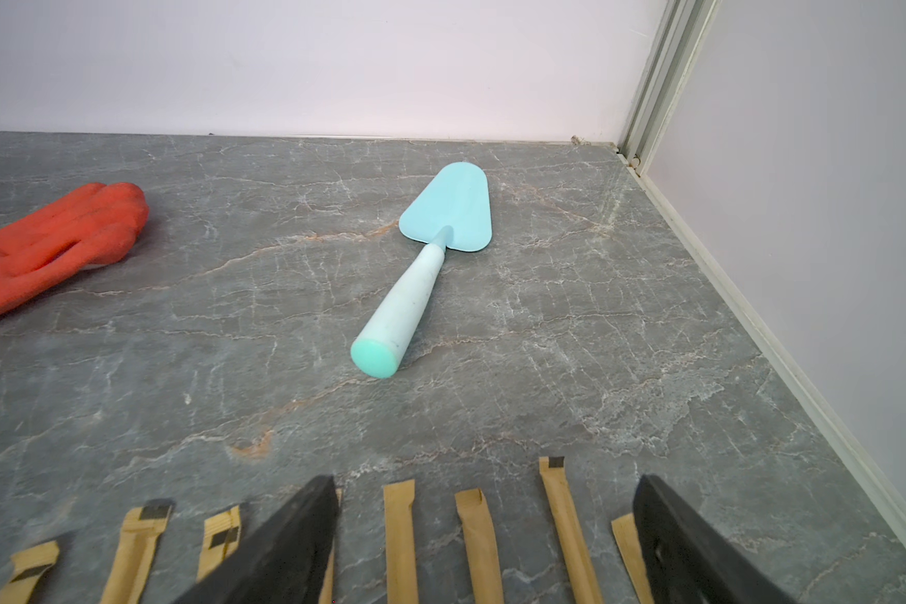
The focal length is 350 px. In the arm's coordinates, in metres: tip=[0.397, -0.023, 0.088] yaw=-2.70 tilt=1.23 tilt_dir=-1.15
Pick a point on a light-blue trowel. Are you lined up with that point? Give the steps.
Light-blue trowel: pixel (430, 269)
Spot straight below the gripper: (473, 556)
Error right in the picture ≈ -0.033 m
Error up in the picture ≈ 0.145 m
Picture right, in the arm's axes = (cos(yaw), sin(yaw)) = (cos(-2.70), sin(-2.70)) = (-0.904, -0.427)
Picture up, in the arm's axes = (-sin(yaw), cos(yaw)) = (0.427, -0.904)
Move = error right · picture right + error up · picture up = -0.033 · (-0.904, -0.427) + 0.145 · (0.427, -0.904) = (0.092, -0.117) m
Goal = tip + move = (0.397, -0.023) + (0.092, -0.117) = (0.489, -0.140) m
Distance to move = √(0.092² + (-0.117)²) = 0.149 m
Lined up (within 0.02 m)? 0.149 ≥ 0.02, so no
